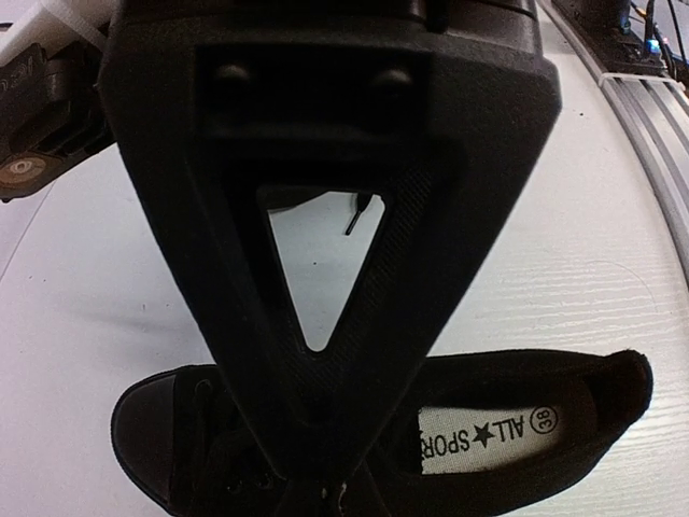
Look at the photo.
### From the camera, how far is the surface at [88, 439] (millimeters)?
199 millimeters.

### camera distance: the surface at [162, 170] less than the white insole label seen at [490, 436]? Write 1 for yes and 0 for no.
1

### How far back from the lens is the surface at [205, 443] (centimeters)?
13.7 centimeters.

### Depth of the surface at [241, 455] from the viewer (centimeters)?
13.3 centimeters.

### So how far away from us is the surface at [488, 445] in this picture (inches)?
5.2 inches.

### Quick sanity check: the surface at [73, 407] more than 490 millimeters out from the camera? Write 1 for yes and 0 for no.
0

